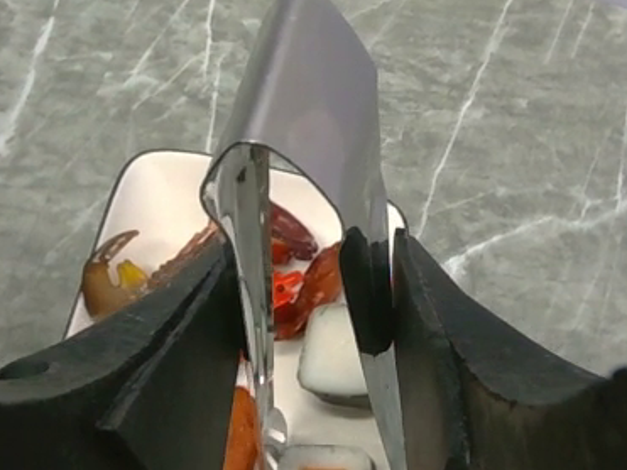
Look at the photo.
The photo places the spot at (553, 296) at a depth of thirty-nine centimetres.
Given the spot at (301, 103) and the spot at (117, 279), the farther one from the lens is the spot at (117, 279).
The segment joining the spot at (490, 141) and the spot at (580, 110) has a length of eight centimetres.
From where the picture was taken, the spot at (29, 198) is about thirty-six centimetres away.
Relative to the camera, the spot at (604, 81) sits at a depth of forty-eight centimetres.
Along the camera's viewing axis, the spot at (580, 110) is forty-six centimetres out.
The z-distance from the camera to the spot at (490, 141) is forty-three centimetres.
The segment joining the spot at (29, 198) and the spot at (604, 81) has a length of forty centimetres.
